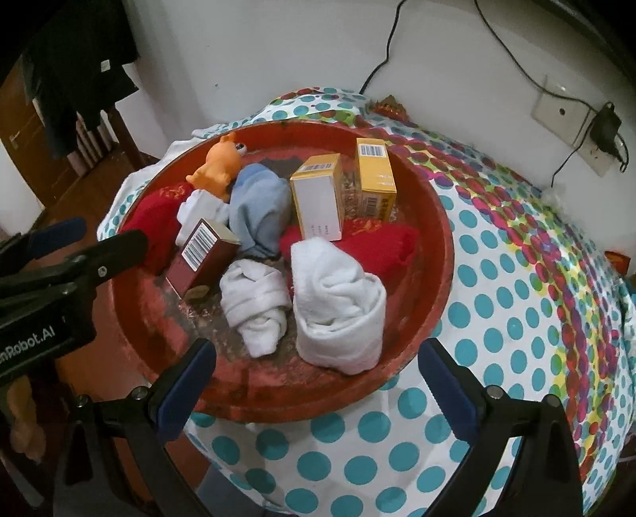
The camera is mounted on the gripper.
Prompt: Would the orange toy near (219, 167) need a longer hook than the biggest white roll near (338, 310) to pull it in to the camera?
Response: yes

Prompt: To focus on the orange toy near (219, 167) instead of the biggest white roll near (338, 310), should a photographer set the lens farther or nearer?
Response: farther

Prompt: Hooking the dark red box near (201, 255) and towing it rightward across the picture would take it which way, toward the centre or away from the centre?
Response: toward the centre

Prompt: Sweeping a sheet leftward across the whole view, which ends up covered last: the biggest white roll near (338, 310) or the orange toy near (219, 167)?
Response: the orange toy

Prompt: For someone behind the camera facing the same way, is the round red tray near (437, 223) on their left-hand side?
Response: no

